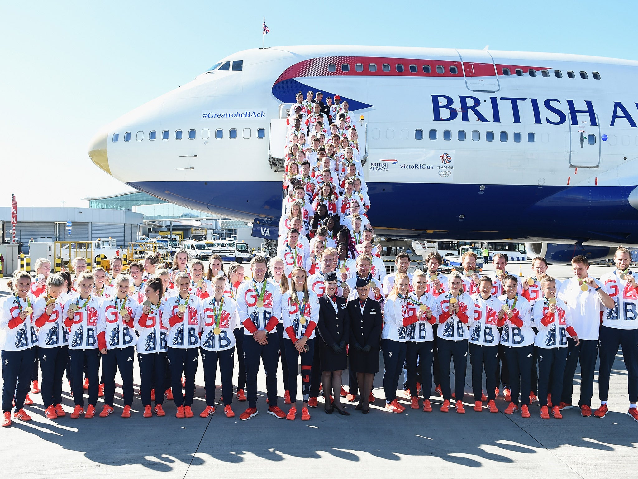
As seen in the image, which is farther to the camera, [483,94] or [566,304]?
[483,94]

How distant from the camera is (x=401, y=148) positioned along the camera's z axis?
1127 centimetres

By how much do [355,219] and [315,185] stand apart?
6.07 ft

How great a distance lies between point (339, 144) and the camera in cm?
956

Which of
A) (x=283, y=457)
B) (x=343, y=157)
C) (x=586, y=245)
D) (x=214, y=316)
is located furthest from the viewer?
(x=586, y=245)

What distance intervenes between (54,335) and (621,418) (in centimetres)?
698

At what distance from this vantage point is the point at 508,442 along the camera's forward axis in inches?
180

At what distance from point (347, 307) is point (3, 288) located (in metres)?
16.9

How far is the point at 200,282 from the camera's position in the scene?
6301 millimetres

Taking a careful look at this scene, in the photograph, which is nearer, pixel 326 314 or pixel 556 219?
pixel 326 314

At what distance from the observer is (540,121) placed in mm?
11523

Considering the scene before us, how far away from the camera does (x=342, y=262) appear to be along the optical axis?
6.87 metres

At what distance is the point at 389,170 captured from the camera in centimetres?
1130

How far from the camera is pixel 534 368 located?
18.6ft

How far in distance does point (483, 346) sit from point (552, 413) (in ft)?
3.73

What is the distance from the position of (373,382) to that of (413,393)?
3.70 feet

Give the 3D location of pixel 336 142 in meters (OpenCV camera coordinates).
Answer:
(0.38, -2.13, 9.48)

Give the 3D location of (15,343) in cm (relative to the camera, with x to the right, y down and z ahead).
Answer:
(-350, 120, 496)

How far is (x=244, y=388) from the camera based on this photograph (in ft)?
20.2

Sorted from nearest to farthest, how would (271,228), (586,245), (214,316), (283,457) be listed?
(283,457), (214,316), (271,228), (586,245)

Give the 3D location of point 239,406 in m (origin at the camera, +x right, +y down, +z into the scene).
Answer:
(-1.02, 2.14, 5.51)

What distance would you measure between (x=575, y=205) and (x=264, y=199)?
8.54m

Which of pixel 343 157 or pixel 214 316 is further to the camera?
pixel 343 157
